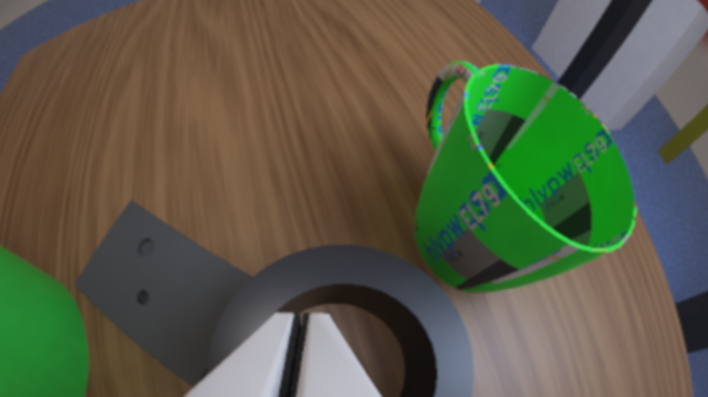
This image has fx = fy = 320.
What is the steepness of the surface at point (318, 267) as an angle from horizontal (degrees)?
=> 0°
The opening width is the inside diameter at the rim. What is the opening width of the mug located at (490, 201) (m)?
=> 0.096 metres
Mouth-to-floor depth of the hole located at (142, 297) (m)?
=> 0.008 metres
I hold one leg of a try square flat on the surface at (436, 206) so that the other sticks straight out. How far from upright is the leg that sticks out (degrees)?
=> 85°
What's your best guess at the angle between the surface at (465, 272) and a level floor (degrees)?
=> 83°
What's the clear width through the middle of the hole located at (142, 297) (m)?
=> 0.009 metres
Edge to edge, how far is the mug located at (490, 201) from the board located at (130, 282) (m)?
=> 0.093 metres
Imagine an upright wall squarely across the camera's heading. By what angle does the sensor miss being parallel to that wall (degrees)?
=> 60°
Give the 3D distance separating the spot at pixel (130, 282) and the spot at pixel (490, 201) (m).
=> 0.188 metres
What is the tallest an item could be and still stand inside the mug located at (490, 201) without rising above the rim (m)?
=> 0.095 metres
